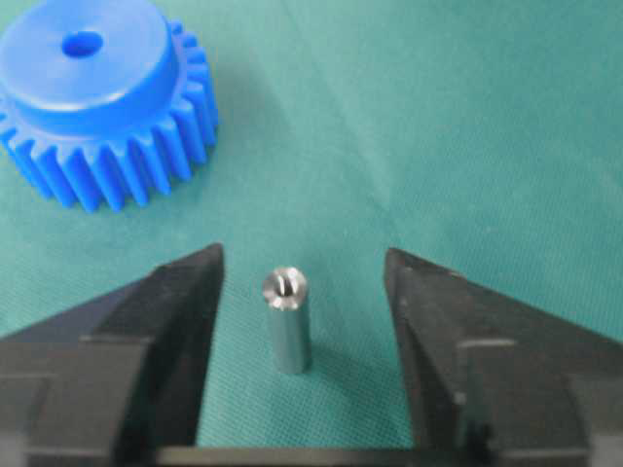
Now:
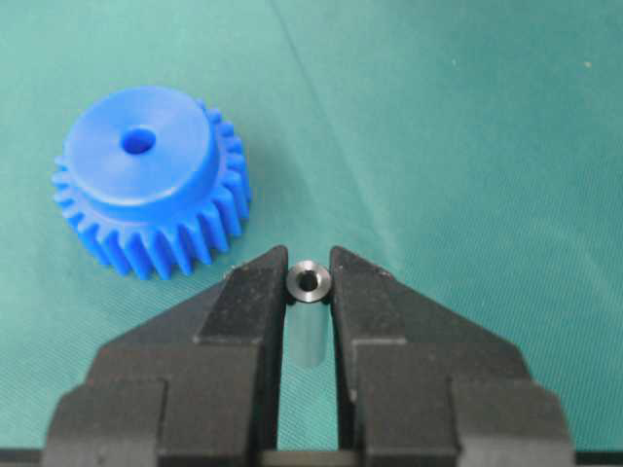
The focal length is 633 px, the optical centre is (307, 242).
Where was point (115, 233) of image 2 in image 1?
[53, 149]
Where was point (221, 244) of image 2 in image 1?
[182, 171]
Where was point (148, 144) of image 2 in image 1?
[93, 47]
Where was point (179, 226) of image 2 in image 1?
[129, 141]
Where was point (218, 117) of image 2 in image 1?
[179, 26]
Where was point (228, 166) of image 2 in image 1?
[189, 77]
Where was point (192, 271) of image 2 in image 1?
[148, 202]
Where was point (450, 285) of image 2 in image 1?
[449, 212]
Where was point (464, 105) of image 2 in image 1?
[460, 26]
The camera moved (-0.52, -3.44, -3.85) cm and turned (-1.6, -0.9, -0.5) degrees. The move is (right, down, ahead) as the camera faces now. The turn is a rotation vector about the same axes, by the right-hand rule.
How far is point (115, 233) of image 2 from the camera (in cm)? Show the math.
In image 1: (53, 149)
Lens distortion: small
With the camera's turn undone = (53, 149) rotated by (1.6, 0.9, 0.5) degrees = (64, 129)
Disparity in y = 129 - 233 = -104 px
Pixels from centre = 129 - 242 = -113 px
Depth = (focal length * move down - pixels from centre * move ahead) / disparity = (633 * (-3.44) - (-113) * (-3.85)) / (-104) = (-2177.52 - 435.05) / (-104) = -2612.57 / (-104) = 25.1 cm
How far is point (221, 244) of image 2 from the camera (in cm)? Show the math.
In image 1: (182, 171)
Lens distortion: small
With the camera's turn undone = (182, 171) rotated by (1.6, 0.9, 0.5) degrees = (193, 152)
Disparity in y = 152 - 244 = -92 px
Pixels from centre = 152 - 242 = -90 px
Depth = (focal length * move down - pixels from centre * move ahead) / disparity = (633 * (-3.44) - (-90) * (-3.85)) / (-92) = (-2177.52 - 346.5) / (-92) = -2524.02 / (-92) = 27.4 cm
